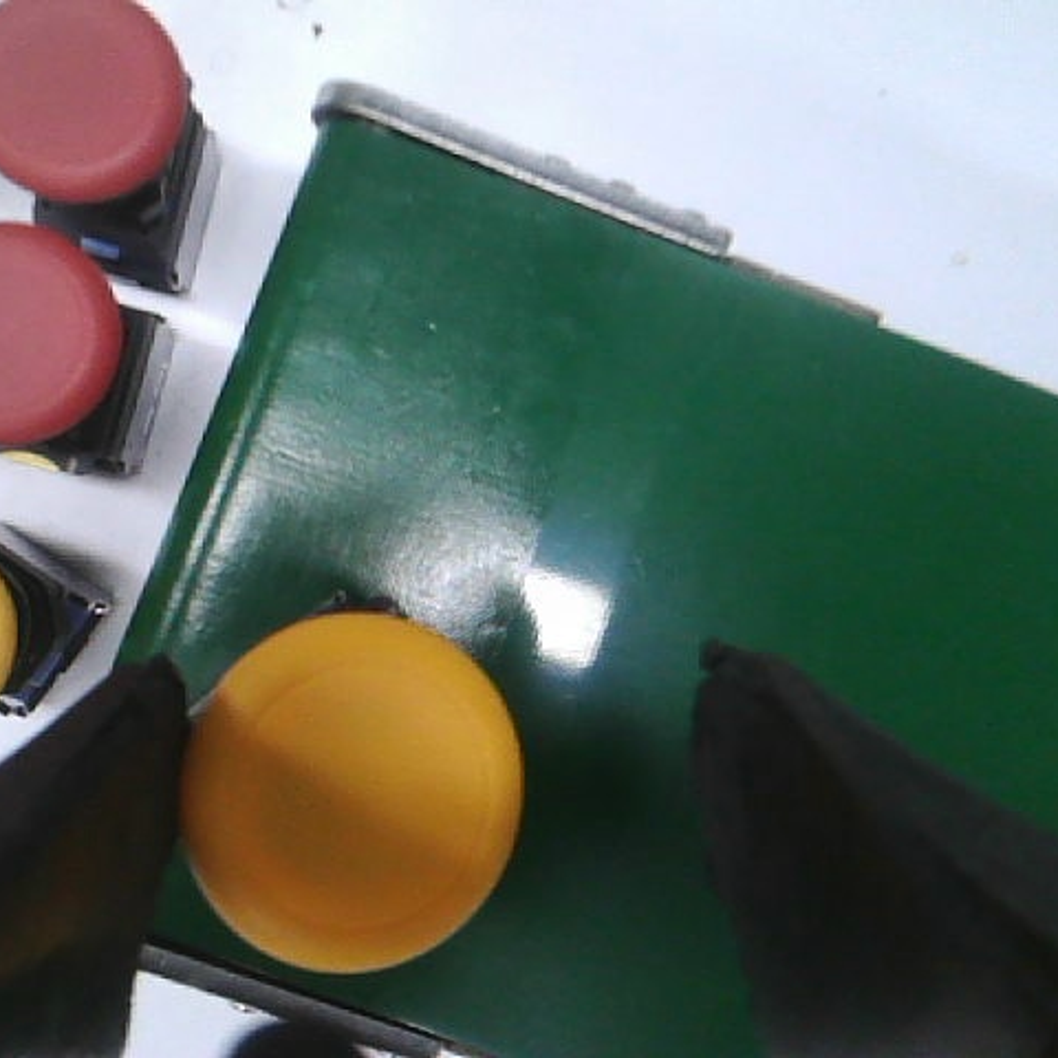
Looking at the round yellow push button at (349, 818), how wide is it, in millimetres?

Roughly 40 millimetres.

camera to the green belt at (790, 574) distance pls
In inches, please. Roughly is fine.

Roughly 8 inches.

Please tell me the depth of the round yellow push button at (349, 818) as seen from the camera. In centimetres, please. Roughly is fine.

Roughly 12 centimetres.

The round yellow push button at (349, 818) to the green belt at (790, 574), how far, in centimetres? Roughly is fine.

Roughly 11 centimetres.

